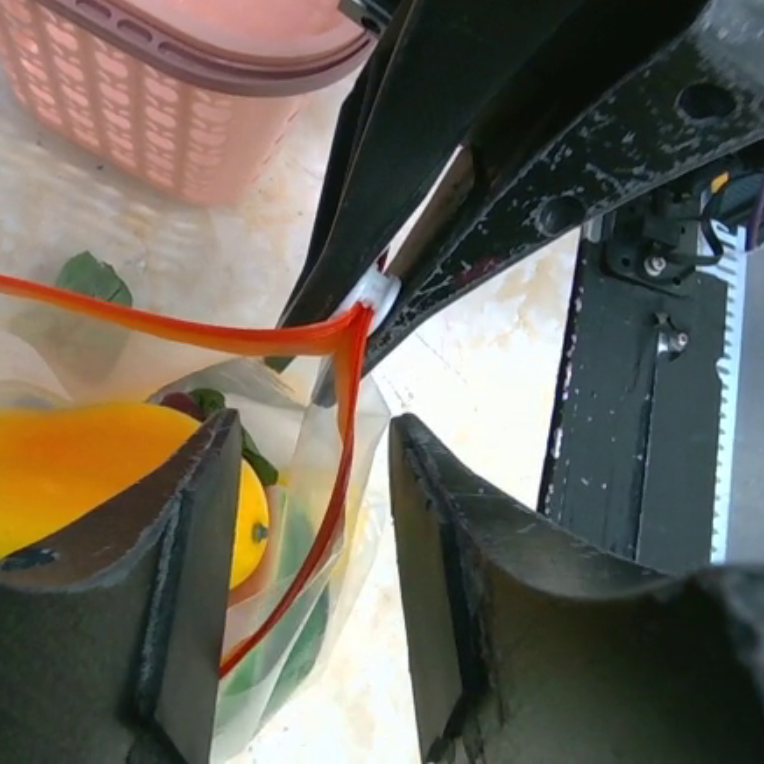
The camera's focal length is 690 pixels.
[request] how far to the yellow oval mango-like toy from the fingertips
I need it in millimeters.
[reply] 121
